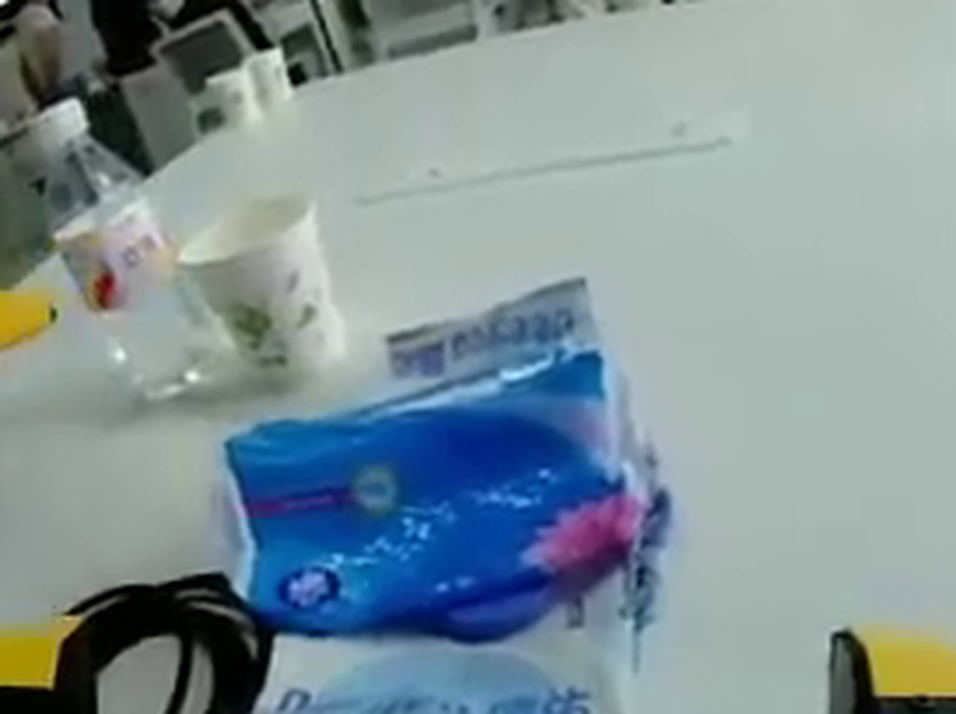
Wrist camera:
If this photo were rotated 180 degrees, which would then sit nearer the bottom edge, the white printed cup at (267, 71) or the bottle at (106, 229)?
[A] the bottle
[B] the white printed cup
[B] the white printed cup
If the robot exchanged the positions of the paper cup at (253, 264) and the bottle at (106, 229), would the paper cup at (253, 264) appear on the right or left of the bottle at (106, 229)?
[A] right
[B] left
[B] left
If someone wrongly assumed the bottle at (106, 229) and the white printed cup at (267, 71) were equally far from the camera, would they overestimate or underestimate how big the white printed cup at (267, 71) is compared with the bottle at (106, 229)?
[A] overestimate
[B] underestimate
[B] underestimate
Which piece, right or left, would the bottle at (106, 229) land in if the picture were sliced top to bottom at a point between the bottle at (106, 229) and the paper cup at (253, 264)?
[A] right
[B] left
[B] left
Which would a tape measure from the camera show a smaller reading for, the paper cup at (253, 264) or the white printed cup at (267, 71)?
[A] the paper cup
[B] the white printed cup
[A] the paper cup
